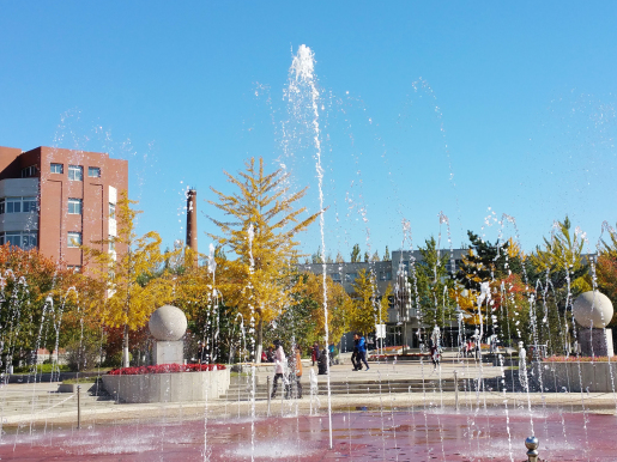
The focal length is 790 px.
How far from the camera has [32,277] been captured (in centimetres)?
3833

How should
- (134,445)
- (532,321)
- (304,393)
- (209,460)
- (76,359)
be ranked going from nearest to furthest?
1. (209,460)
2. (134,445)
3. (304,393)
4. (532,321)
5. (76,359)

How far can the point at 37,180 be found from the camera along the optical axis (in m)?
66.4

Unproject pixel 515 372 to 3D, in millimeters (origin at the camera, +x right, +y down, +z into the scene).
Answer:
(6844, 4684, 25685)

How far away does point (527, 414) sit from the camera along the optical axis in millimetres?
16886

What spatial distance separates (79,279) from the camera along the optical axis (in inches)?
1573

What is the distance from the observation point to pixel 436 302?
55081 mm

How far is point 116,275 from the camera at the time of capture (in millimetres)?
35325

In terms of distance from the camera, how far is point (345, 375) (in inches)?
1229

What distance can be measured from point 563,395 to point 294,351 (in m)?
15.7

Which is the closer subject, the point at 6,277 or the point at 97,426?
the point at 97,426

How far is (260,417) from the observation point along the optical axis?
60.6 ft

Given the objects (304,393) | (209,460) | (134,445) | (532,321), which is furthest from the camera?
(532,321)

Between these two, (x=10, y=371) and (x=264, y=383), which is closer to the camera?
(x=264, y=383)

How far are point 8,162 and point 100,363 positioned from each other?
33.8 m

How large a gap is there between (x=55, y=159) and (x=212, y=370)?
47.5 metres

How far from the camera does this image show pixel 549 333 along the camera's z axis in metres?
32.5

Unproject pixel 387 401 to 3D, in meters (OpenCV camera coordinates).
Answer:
(2.18, 4.67, 21.59)

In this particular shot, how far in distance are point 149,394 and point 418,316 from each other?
43981 mm

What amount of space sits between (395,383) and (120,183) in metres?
50.4

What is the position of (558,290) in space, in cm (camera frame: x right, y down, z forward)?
(1770, 420, 5465)

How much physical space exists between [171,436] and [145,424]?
283 cm

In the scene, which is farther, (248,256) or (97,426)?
(248,256)
